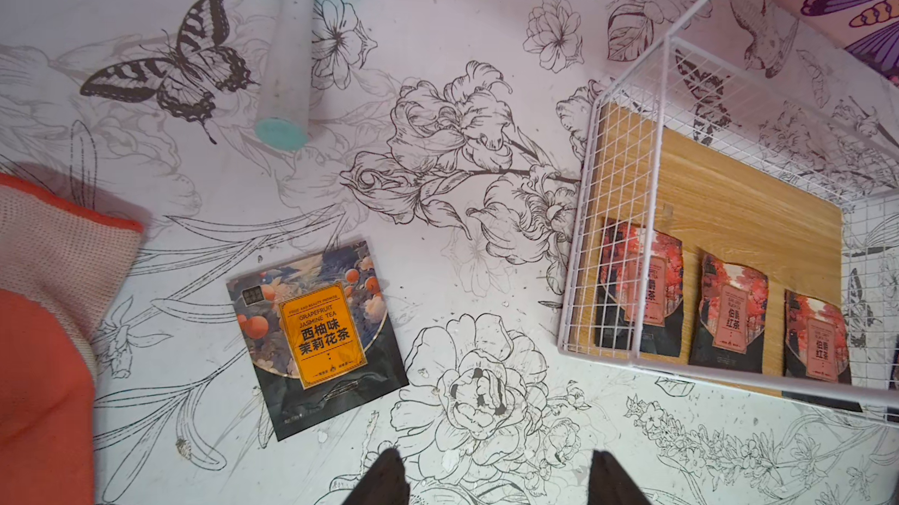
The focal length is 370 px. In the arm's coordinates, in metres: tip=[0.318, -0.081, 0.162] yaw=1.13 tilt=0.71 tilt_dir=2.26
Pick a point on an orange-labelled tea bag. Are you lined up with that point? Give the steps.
Orange-labelled tea bag: pixel (316, 339)
Going straight down, the gripper lands at: (420, 386)
Offset right in the image ≈ -0.062 m
Offset up in the image ≈ 0.030 m
Image right, in the arm's axes = (cos(yaw), sin(yaw)) = (cos(1.13), sin(1.13)) = (0.427, 0.904)
Image up, in the arm's axes = (-sin(yaw), cos(yaw)) = (-0.904, 0.427)
Move = offset right × image right + offset up × image up = -0.062 × (0.427, 0.904) + 0.030 × (-0.904, 0.427) = (-0.054, -0.043) m
Goal = tip + move = (0.318, -0.081) + (-0.054, -0.043) = (0.264, -0.124) m
Length of the move = √((-0.054)² + (-0.043)²) = 0.069 m
Lined up (within 0.02 m)? 0.069 ≥ 0.02, so no
